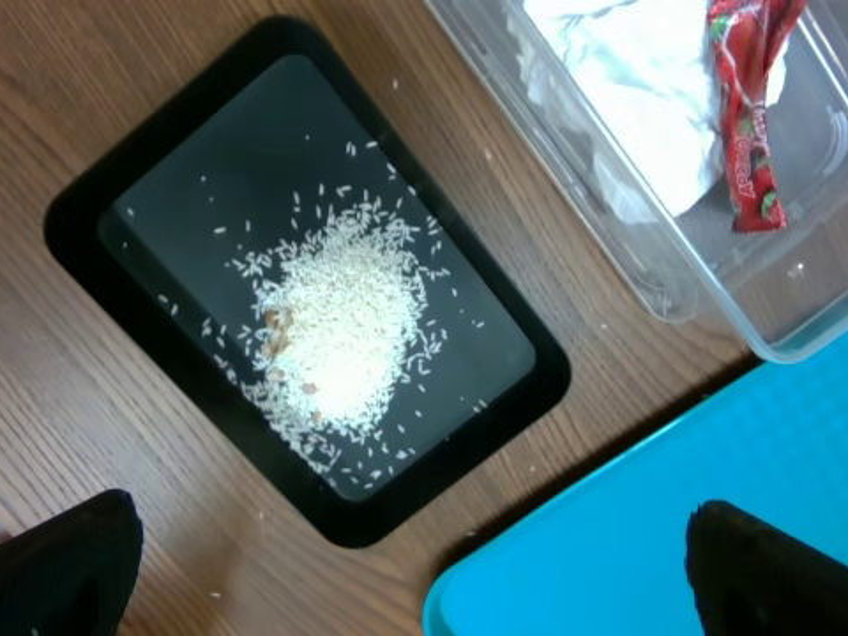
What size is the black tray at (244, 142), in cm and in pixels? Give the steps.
Physical size: about 29.5 cm
Edges: (159, 112), (463, 472)
Size in the image = sqrt((463 - 159)^2 + (472 - 112)^2) = 471 px
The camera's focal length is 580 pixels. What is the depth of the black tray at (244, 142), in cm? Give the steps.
Distance = focal length * physical size / size in the image = 580 * 29.5 / 471 = 36.3 cm
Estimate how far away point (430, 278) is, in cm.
36.7
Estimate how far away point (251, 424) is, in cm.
37.7
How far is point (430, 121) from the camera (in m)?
0.347
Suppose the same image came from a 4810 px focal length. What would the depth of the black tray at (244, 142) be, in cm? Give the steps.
Distance = focal length * physical size / size in the image = 4810 * 29.5 / 471 = 301.3 cm
